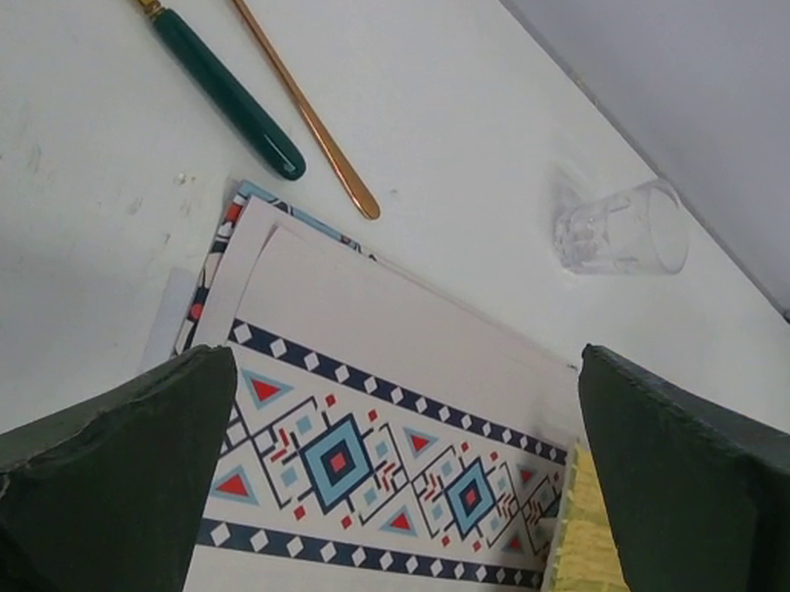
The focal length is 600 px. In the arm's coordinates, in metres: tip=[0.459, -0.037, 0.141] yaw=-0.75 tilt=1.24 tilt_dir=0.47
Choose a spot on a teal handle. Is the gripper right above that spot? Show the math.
Teal handle: pixel (208, 72)
Going straight down, the gripper lands at: (187, 377)
Gap right in the picture ≈ -0.008 m, after correcting for the viewing angle (in raw pixels, the point is right of the landing spot)
Gap up in the picture ≈ 0.123 m
Picture right, in the arm's axes = (cos(yaw), sin(yaw)) = (cos(-0.75), sin(-0.75)) = (0.732, -0.682)
Picture up, in the arm's axes = (-sin(yaw), cos(yaw)) = (0.682, 0.732)
Move = gap right × picture right + gap up × picture up = -0.008 × (0.732, -0.682) + 0.123 × (0.682, 0.732) = (0.078, 0.095) m
Goal = tip + move = (0.459, -0.037) + (0.078, 0.095) = (0.537, 0.058) m
Distance to move = √(0.078² + 0.095²) = 0.123 m
Lined up (within 0.02 m)? 0.123 ≥ 0.02, so no
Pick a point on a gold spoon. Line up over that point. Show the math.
Gold spoon: pixel (359, 191)
Going straight down, the gripper lands at: (187, 377)
Gap right in the picture ≈ 0.078 m
Gap up in the picture ≈ 0.097 m
Picture right, in the arm's axes = (cos(yaw), sin(yaw)) = (cos(-0.75), sin(-0.75)) = (0.732, -0.682)
Picture up, in the arm's axes = (-sin(yaw), cos(yaw)) = (0.682, 0.732)
Move = gap right × picture right + gap up × picture up = 0.078 × (0.732, -0.682) + 0.097 × (0.682, 0.732) = (0.123, 0.018) m
Goal = tip + move = (0.459, -0.037) + (0.123, 0.018) = (0.582, -0.019) m
Distance to move = √(0.123² + 0.018²) = 0.124 m
Lined up before moving (within 0.02 m)? 0.124 ≥ 0.02, so no
